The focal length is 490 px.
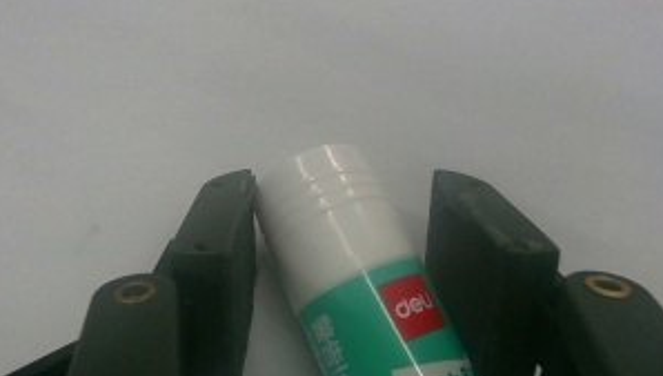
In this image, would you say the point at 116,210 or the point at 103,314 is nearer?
the point at 103,314

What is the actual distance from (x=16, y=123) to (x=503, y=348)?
124 mm

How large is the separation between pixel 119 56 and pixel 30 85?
2.4 centimetres

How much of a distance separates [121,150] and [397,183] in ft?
0.226

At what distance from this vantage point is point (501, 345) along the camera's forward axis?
72mm

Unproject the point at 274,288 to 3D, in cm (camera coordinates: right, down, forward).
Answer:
(-1.3, 2.2, 10.5)

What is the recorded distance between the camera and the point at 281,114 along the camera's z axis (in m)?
0.127

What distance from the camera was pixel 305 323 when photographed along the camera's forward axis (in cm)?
8.4

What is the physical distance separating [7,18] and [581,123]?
0.531 feet

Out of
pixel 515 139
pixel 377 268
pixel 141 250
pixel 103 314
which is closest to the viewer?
pixel 103 314

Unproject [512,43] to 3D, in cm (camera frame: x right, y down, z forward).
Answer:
(5.2, -4.1, 14.3)

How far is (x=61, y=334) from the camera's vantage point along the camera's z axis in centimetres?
9.7

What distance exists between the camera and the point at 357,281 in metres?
0.081

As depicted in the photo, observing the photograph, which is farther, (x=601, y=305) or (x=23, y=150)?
(x=23, y=150)

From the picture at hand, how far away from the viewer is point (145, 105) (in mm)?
125

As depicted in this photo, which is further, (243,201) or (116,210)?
(116,210)

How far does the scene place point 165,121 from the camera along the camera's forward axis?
0.124 meters

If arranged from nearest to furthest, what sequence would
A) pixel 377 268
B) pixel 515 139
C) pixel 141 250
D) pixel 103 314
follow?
pixel 103 314, pixel 377 268, pixel 141 250, pixel 515 139

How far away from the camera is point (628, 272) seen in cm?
11.3

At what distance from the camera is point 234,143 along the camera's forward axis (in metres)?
0.122

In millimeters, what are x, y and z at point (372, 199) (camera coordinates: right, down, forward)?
(8, 2, 91)

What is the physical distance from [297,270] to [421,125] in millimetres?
60

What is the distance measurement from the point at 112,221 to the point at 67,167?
1.9 centimetres
